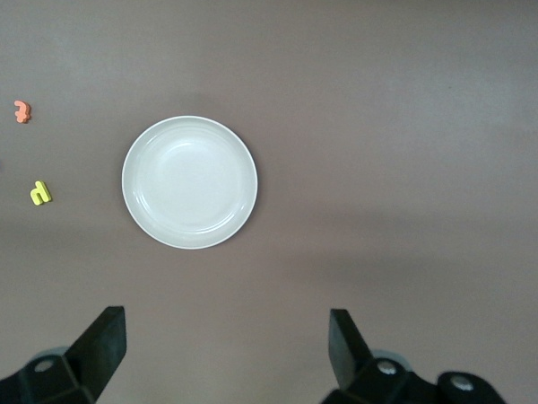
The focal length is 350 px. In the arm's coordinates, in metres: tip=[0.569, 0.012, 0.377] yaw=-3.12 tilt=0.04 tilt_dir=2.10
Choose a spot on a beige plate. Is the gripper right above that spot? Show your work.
Beige plate: at (190, 181)
Where the gripper would land: (239, 192)
Error right in the picture ~ -0.074 m
Error up in the picture ~ 0.018 m
Picture right, in the arm's axes = (cos(yaw), sin(yaw)) = (cos(-3.12), sin(-3.12)) = (-1.000, -0.022)
Picture up, in the arm's axes = (-sin(yaw), cos(yaw)) = (0.022, -1.000)
Move = error right * picture right + error up * picture up = -0.074 * (-1.000, -0.022) + 0.018 * (0.022, -1.000) = (0.074, -0.016) m
Target = tip + move = (0.569, 0.012) + (0.074, -0.016) = (0.643, -0.004) m
Distance to move = sqrt(0.074**2 + (-0.016)**2) = 0.076 m
Lined up (within 0.02 m)? 0.076 >= 0.02, so no
